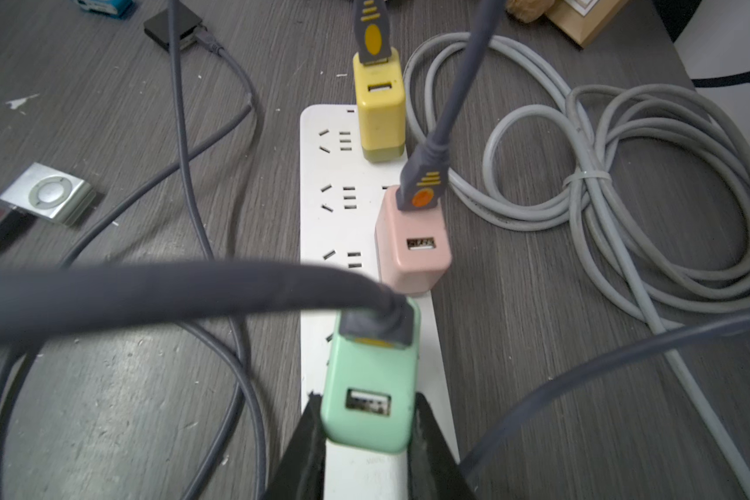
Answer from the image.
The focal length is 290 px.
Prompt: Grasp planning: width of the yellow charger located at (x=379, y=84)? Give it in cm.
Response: approx. 2.6cm

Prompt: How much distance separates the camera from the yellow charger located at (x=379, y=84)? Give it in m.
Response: approx. 0.158m

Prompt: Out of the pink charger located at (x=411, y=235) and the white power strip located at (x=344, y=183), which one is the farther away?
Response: the white power strip

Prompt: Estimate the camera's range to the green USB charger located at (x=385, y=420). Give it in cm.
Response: approx. 7.5cm

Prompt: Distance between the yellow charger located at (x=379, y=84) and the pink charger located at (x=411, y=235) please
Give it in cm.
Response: approx. 8.1cm

